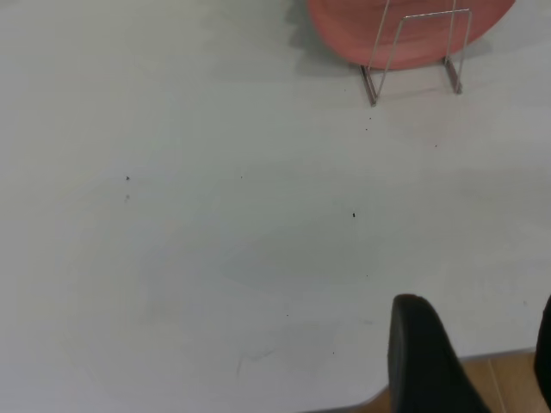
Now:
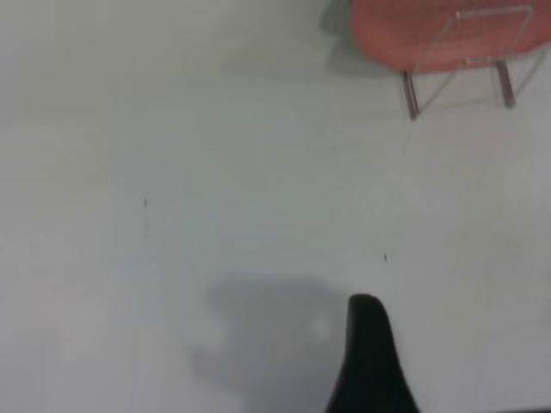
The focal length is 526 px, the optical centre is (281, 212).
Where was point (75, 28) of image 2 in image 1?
[77, 51]
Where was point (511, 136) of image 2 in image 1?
[462, 115]
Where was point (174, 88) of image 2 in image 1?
[160, 90]
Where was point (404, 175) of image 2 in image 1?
[368, 150]
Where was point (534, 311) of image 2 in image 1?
[503, 259]
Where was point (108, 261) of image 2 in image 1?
[85, 231]
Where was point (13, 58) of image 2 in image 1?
[20, 73]
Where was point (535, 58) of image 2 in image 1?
[476, 58]
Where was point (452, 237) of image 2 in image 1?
[416, 199]
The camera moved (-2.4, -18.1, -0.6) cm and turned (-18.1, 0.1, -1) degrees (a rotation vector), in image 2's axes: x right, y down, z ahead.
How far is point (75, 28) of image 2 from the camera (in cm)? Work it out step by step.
Match in image 1: (77, 51)
Lens distortion: small
Corrected for the turn = (77, 51) rotated by (18.1, -0.1, 1) degrees = (46, -163)
Disparity in y = -163 - 28 = -191 px
Pixels from centre = -163 - 212 = -375 px
Depth = (focal length * move down - pixels from centre * move ahead) / disparity = (526 * (-18.1) - (-375) * (-0.6)) / (-191) = (-9520.6 - 225) / (-191) = -9745.6 / (-191) = 51.0 cm
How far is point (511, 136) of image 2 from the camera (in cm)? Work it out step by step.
Match in image 1: (462, 115)
Lens distortion: small
Corrected for the turn = (462, 115) rotated by (18.1, -0.1, 1) degrees = (486, -70)
Disparity in y = -70 - 136 = -206 px
Pixels from centre = -70 - 212 = -282 px
Depth = (focal length * move down - pixels from centre * move ahead) / disparity = (526 * (-18.1) - (-282) * (-0.6)) / (-206) = (-9520.6 - 169.2) / (-206) = -9689.8 / (-206) = 47.0 cm
